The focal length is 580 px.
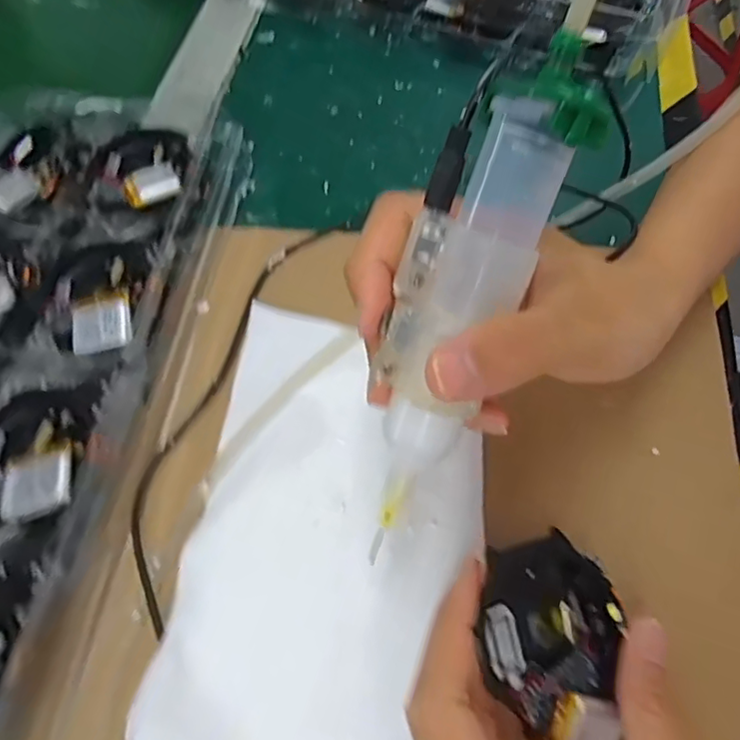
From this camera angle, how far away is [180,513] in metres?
0.266

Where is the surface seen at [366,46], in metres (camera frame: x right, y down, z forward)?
(-0.003, -0.220, 0.371)

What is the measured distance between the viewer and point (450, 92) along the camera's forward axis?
0.340 metres

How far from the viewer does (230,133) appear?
0.327 metres

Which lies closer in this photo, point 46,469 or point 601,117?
point 601,117

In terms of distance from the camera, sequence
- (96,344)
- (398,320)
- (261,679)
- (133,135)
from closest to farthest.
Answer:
(398,320), (261,679), (96,344), (133,135)

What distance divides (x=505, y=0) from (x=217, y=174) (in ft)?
0.666

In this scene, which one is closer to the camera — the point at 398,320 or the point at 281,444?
the point at 398,320

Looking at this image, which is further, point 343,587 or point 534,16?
point 534,16

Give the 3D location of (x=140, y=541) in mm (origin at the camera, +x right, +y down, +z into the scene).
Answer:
(-87, 64, 262)

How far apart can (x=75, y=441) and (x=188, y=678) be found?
0.321 ft

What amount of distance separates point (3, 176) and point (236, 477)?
0.195 m

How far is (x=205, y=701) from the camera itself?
23.1cm

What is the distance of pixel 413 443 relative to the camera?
186 millimetres

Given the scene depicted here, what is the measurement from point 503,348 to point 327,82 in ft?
0.921

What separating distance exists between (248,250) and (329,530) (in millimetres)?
149

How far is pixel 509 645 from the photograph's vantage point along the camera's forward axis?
0.633ft

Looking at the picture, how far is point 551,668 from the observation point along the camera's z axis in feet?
0.629

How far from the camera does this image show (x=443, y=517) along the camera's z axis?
0.799ft

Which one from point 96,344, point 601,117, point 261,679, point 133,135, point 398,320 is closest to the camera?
point 601,117

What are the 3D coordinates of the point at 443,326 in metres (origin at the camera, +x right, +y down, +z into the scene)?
(0.022, -0.013, 0.167)

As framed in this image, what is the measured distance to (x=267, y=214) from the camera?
0.328 meters

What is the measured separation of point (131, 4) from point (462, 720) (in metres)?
0.558
